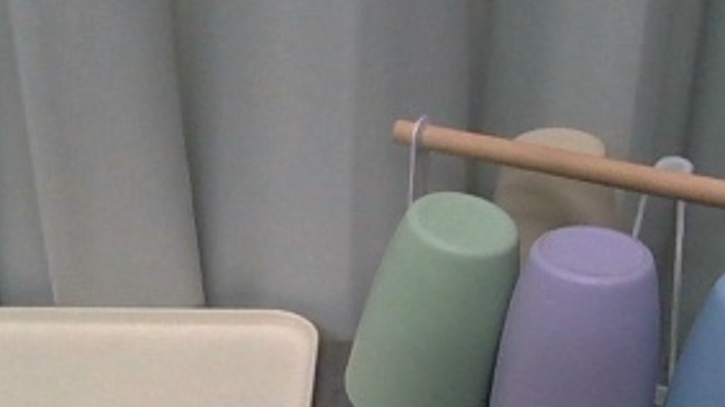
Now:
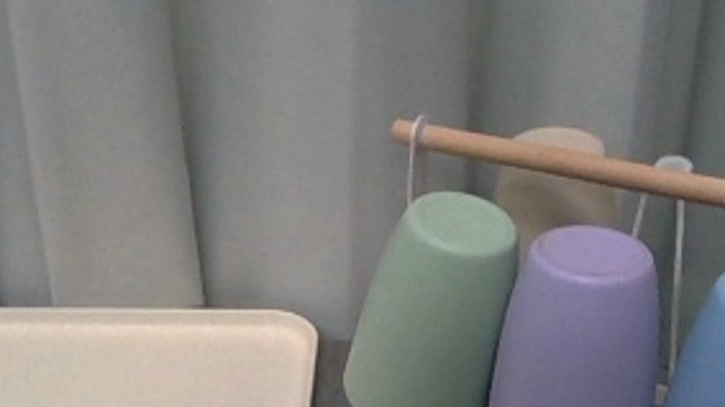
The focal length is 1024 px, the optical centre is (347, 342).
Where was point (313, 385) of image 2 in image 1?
[314, 384]
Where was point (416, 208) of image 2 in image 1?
[417, 208]
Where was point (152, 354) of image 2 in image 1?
[153, 353]
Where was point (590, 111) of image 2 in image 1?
[591, 112]
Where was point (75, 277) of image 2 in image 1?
[76, 276]
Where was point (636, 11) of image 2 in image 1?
[637, 12]
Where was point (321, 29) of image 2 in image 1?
[322, 29]
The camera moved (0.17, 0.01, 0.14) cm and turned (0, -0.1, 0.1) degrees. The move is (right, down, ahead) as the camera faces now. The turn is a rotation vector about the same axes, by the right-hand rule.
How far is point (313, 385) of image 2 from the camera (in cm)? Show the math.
Same point in image 1: (314, 384)
Lens distortion: small
Corrected for the turn = (314, 384) rotated by (0, 0.1, -0.1) degrees = (316, 384)
Shift in x = 316 - 313 = 3 px, too small to triangulate
Depth ≈ 64.1 cm
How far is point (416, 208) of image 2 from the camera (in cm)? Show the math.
Same point in image 1: (417, 208)
Lens distortion: small
Corrected for the turn = (417, 208) rotated by (0, 0.1, -0.1) degrees = (419, 208)
Shift in x = 419 - 416 = 3 px, too small to triangulate
Depth ≈ 47.8 cm
